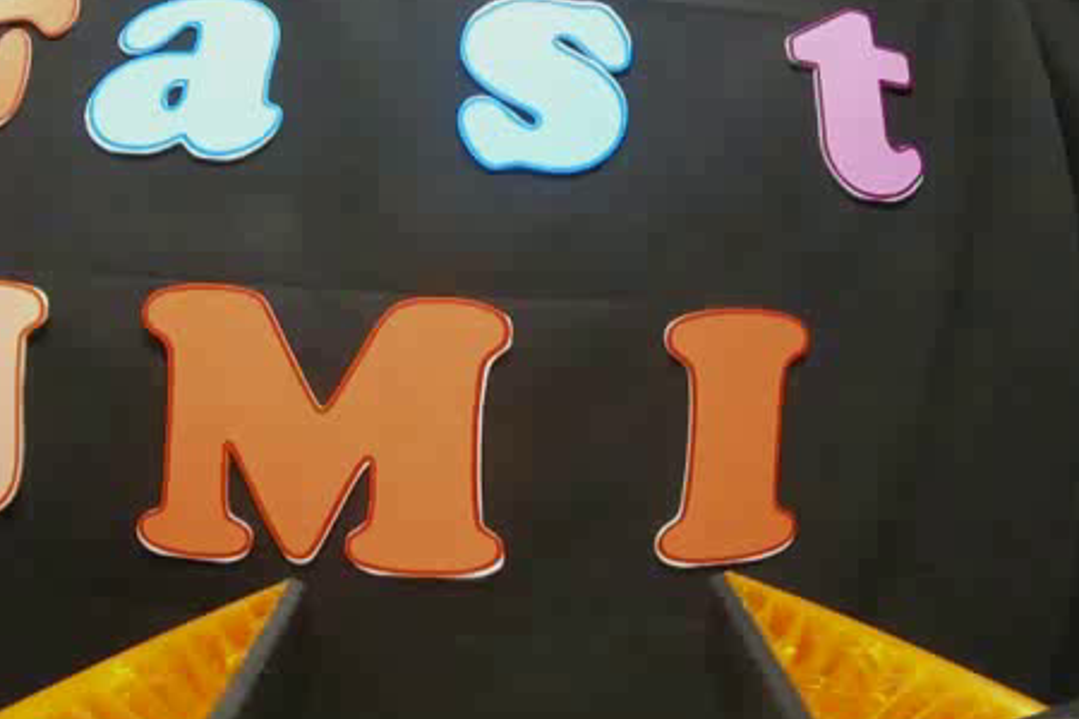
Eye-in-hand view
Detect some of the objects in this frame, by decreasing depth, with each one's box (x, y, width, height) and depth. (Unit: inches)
1. pink letter: [786, 10, 137, 194], 34.6 in
2. orange letter: [655, 309, 153, 259], 29.9 in
3. orange letter: [137, 285, 374, 295], 28.0 in

